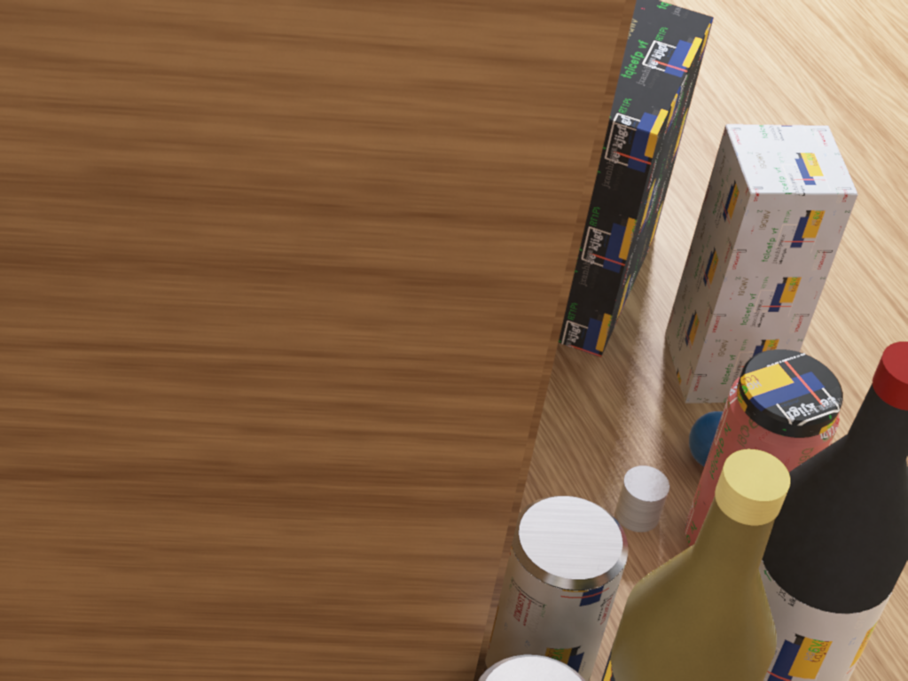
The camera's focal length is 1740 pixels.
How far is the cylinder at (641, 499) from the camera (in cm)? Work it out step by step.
Real size ≈ 4.2 cm
Edge pixels: (632, 529), (651, 467)
Apparent size = √((651 − 632)² + (529 − 467)²) = 65 px
Distance = focal length × real size / apparent size = 1740 × 4.2 / 65 = 112.4 cm
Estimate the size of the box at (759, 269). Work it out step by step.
Real size ≈ 20.6 cm
Edge pixels: (721, 402), (801, 126)
Apparent size = √((801 − 721)² + (402 − 126)²) = 287 px
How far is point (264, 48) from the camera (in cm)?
63.1
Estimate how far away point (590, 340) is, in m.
1.235
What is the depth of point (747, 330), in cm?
117.4
